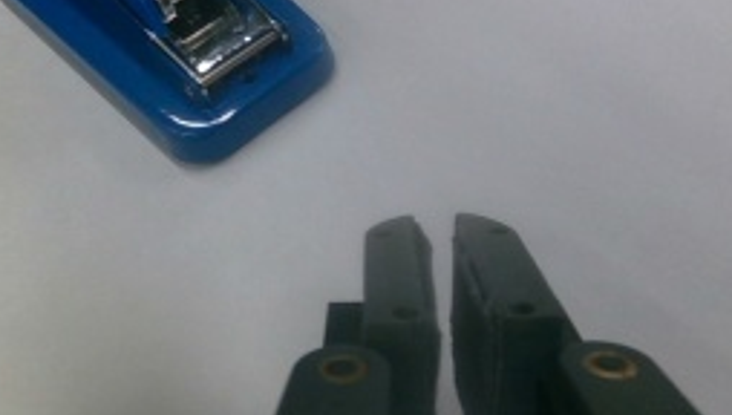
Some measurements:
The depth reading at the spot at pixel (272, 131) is 157 mm.
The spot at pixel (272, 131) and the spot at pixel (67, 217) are 52 mm apart.
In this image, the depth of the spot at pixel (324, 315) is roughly 134 mm.
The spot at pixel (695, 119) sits 153 mm from the camera.
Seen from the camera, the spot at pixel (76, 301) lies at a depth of 138 mm.
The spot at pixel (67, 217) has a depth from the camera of 148 mm.
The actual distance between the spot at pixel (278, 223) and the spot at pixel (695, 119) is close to 105 mm.
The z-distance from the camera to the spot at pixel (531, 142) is 152 mm.
